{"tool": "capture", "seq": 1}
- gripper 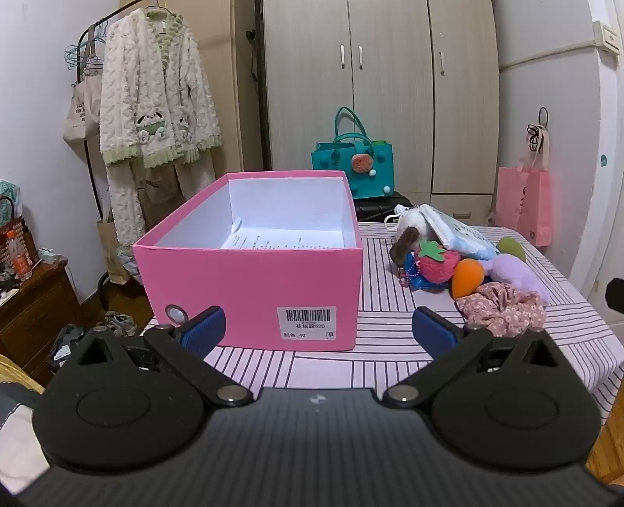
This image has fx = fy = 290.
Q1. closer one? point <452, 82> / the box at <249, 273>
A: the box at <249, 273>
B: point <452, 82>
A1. A

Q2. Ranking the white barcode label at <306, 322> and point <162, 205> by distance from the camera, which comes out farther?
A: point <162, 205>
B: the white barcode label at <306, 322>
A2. A

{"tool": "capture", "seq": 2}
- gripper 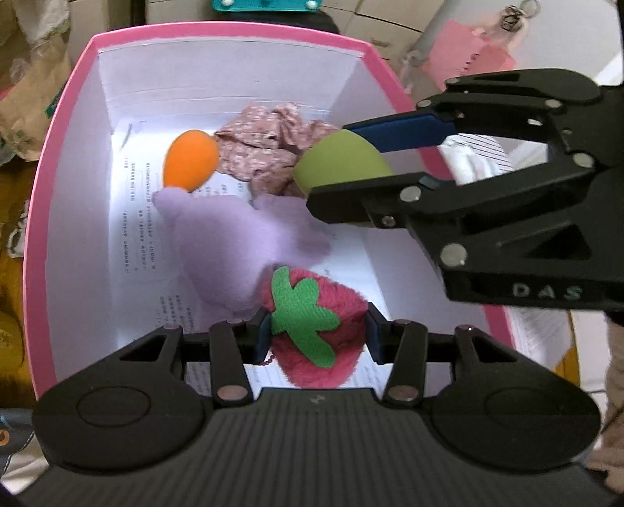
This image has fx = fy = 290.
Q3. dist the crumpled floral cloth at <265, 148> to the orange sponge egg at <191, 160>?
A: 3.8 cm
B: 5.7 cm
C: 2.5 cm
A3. B

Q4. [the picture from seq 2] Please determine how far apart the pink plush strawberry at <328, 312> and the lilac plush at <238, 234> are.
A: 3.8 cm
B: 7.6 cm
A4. B

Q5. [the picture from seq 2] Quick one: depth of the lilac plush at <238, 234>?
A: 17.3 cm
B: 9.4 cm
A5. A

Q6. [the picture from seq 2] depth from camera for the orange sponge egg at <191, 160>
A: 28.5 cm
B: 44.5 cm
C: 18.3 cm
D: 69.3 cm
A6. C

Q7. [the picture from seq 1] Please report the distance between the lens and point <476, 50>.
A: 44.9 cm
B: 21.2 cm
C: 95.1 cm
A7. C

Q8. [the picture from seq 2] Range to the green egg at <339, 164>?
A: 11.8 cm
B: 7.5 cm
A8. A

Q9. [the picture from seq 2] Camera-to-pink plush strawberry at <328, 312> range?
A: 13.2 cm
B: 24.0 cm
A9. A

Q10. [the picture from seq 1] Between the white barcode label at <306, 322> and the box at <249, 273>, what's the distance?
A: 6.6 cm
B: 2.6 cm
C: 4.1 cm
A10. A

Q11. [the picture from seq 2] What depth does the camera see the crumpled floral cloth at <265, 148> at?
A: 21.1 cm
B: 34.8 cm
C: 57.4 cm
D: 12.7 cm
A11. A

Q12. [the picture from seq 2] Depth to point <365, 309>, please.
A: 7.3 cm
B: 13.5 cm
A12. B

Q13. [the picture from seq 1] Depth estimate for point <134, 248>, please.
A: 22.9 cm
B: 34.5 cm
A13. A

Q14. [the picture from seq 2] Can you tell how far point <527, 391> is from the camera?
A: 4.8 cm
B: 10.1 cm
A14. A

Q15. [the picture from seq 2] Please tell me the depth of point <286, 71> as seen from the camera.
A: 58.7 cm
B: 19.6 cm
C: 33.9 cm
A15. B

